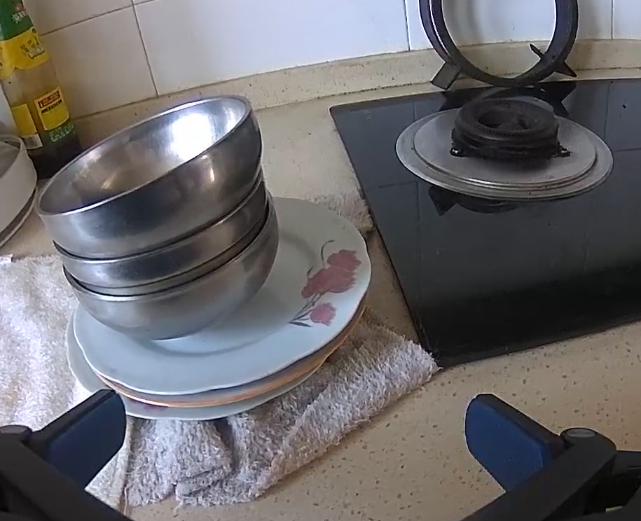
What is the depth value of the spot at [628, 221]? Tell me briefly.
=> The spot at [628, 221] appears at a camera distance of 41.5cm.
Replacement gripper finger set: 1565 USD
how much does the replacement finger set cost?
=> The replacement finger set costs 1565 USD.
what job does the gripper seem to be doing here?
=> Handling or stacking dishes
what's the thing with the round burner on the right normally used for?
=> Cooking or heating food
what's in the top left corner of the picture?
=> It's a bottle with a yellow label.
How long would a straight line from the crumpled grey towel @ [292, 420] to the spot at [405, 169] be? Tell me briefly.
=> Between the crumpled grey towel @ [292, 420] and the spot at [405, 169], the distance is 30.8cm.
